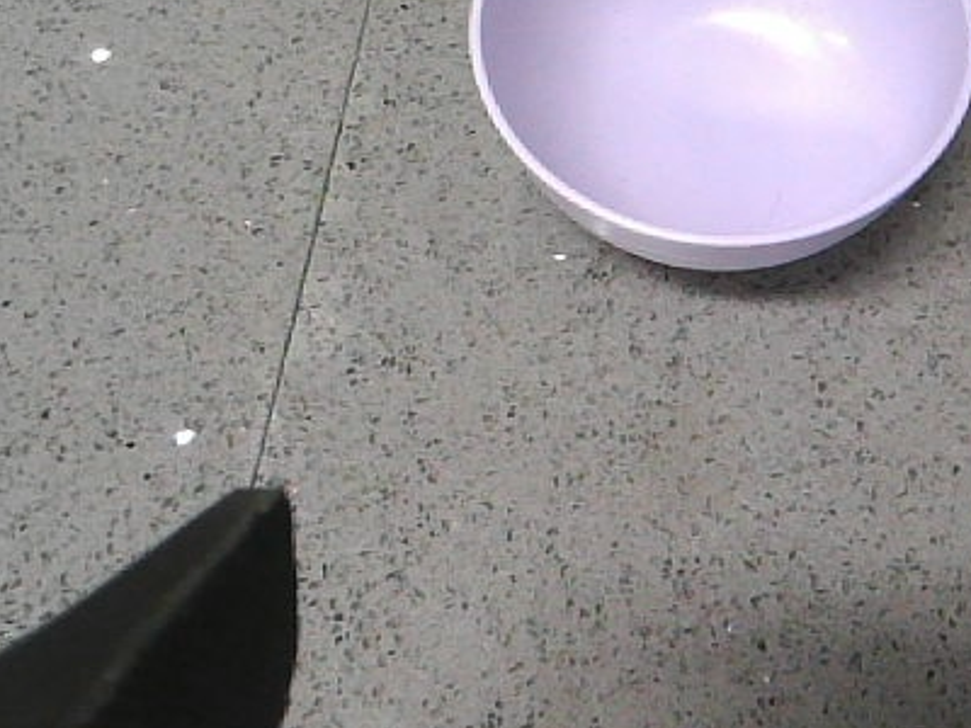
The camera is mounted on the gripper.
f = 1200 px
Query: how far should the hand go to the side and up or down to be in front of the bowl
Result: Aligning the claw with the bowl in the gripper's own frame takes 2.5 cm right and 0.7 cm up.
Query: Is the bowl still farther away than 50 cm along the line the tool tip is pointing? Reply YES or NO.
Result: NO
